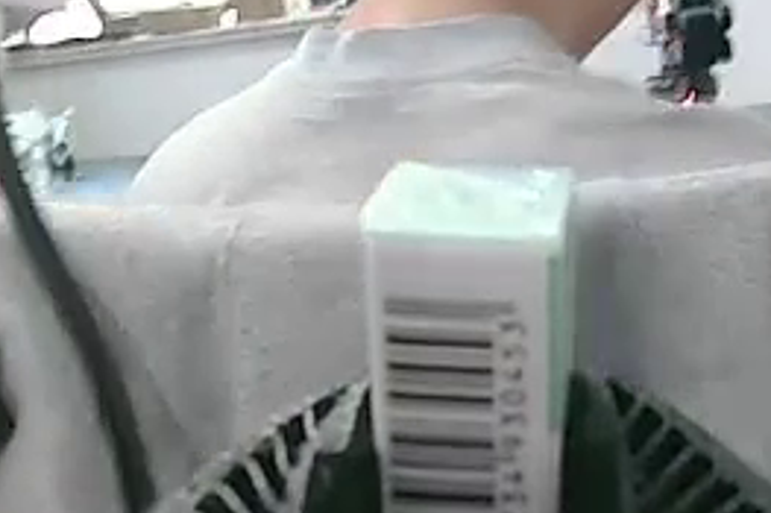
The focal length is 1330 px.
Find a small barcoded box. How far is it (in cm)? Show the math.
Location: (473, 285)
Edges: (379, 463), (561, 463)
Apparent span = 561 - 379 = 182 px
Physical span ~ 1.7 cm
Depth = focal length * physical span / apparent span = 1330 * 1.7 / 182 = 12.4 cm
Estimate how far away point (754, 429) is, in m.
0.469
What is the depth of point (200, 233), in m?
0.549
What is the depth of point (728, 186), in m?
0.471
